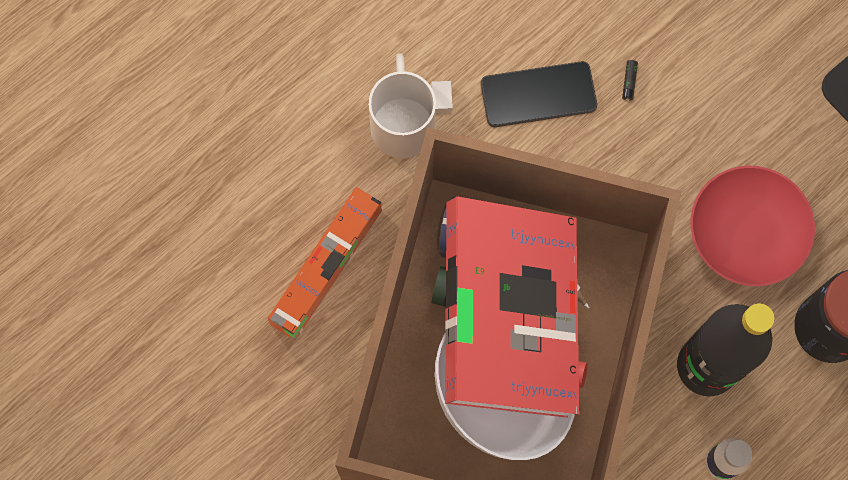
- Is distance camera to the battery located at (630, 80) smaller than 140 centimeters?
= Nope.
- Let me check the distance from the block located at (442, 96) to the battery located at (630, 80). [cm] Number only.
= 24
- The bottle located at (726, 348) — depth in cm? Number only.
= 177
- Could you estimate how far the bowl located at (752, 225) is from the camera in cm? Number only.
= 202
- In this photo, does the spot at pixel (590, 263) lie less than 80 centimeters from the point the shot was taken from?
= Nope.
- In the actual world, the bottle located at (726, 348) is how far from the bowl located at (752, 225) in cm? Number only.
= 30
